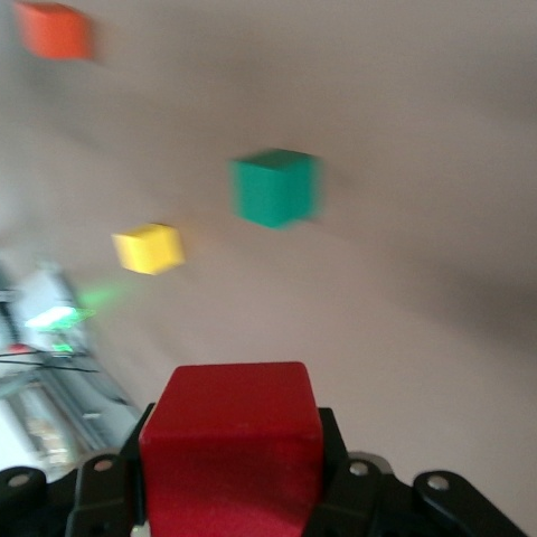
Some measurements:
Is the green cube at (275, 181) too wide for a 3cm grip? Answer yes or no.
yes
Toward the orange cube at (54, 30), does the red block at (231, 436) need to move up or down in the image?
up
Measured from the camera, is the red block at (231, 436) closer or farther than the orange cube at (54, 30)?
closer
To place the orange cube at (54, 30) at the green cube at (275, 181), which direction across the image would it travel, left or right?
right
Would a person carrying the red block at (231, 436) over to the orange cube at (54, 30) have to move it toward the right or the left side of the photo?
left
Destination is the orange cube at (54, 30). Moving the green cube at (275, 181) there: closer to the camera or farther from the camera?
farther
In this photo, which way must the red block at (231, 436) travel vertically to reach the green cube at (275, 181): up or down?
up
